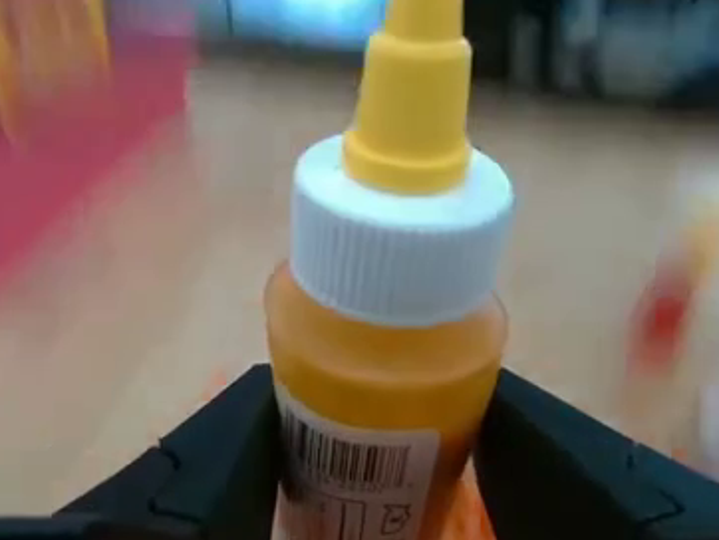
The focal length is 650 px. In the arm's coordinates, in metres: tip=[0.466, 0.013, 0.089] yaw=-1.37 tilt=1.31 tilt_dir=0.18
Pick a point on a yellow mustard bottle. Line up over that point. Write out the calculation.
Yellow mustard bottle: pixel (388, 322)
Where the gripper would land: below the picture
Offset right in the picture ≈ -0.003 m
Offset up in the picture ≈ -0.020 m (measured in the arm's xy plane; from this camera angle, the point appears above the landing spot)
Picture right, in the arm's axes = (cos(yaw), sin(yaw)) = (cos(-1.37), sin(-1.37)) = (0.199, -0.980)
Picture up, in the arm's axes = (-sin(yaw), cos(yaw)) = (0.980, 0.199)
Move = offset right × picture right + offset up × picture up = -0.003 × (0.199, -0.980) + (-0.020) × (0.980, 0.199) = (-0.020, -0.001) m
Target = tip + move = (0.466, 0.013) + (-0.020, -0.001) = (0.446, 0.012) m
Distance to move = √((-0.020)² + (-0.001)²) = 0.02002 m
Lined up before moving (within 0.02 m)? 0.02002 ≥ 0.02, so no
